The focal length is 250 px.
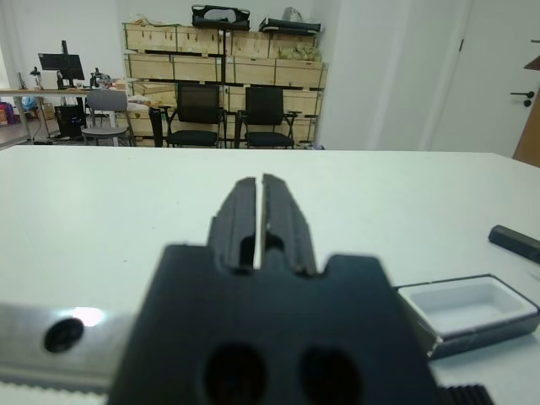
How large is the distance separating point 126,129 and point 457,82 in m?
3.15

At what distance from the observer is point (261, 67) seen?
2.58 metres

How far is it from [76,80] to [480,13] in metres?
4.32

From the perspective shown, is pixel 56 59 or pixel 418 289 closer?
pixel 418 289

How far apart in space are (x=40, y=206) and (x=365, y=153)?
2.512 feet

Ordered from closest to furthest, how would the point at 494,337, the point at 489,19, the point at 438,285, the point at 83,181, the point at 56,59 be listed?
the point at 494,337, the point at 438,285, the point at 83,181, the point at 489,19, the point at 56,59

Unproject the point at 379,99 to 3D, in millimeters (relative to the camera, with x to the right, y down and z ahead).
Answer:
(1284, -1101, 2622)

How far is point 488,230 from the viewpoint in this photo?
1.124 feet

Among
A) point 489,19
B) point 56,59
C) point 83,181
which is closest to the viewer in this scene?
point 83,181

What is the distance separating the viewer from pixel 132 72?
262.1 centimetres

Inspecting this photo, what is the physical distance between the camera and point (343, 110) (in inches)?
106.18

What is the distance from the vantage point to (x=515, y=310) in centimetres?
19.7

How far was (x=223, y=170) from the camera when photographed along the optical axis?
54.8 centimetres

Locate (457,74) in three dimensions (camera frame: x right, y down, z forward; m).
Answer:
(1.924, -1.246, 2.346)

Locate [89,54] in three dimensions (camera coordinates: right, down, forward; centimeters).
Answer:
(-206.8, -183.8, 300.7)

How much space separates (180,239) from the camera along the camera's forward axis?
293 mm

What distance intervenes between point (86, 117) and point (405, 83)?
12.267 feet

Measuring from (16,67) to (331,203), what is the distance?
174.82 inches

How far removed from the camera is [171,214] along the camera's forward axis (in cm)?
34.7

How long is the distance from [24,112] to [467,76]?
5.15m

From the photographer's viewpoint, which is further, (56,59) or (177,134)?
(56,59)

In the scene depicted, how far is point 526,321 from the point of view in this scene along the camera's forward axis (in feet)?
0.60

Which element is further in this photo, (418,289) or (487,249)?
(487,249)
